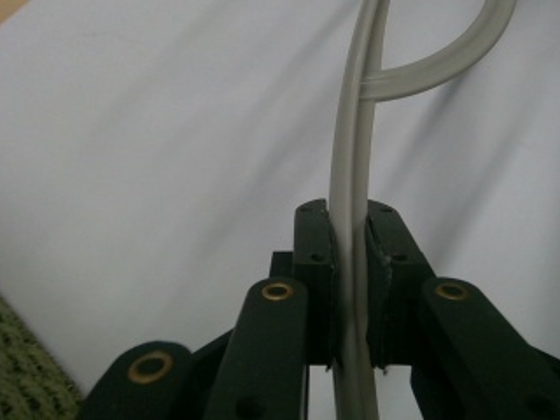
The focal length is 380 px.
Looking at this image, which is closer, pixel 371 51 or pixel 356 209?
pixel 356 209

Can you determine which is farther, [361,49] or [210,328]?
[210,328]

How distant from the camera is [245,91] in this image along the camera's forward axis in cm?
26.2

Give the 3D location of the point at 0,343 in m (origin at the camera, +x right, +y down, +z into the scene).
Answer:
(-0.132, 0.063, 0.188)

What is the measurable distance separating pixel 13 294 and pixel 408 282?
0.246 metres

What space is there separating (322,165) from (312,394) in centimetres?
12.4

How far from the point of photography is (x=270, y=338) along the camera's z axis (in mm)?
61

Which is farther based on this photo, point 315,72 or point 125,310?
point 315,72

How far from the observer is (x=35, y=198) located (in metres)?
0.262

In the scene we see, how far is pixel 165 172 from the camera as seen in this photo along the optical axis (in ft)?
0.816

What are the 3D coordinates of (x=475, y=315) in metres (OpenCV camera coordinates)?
(0.034, 0.018, 0.063)

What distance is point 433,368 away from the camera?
6.8cm

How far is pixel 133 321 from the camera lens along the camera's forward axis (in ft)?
0.695

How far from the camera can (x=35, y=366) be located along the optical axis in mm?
189

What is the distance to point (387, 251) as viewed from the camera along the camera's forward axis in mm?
80

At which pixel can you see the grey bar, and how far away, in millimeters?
(350, 200), 96 millimeters

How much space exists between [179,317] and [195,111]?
13.8 cm

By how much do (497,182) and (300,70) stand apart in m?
0.146
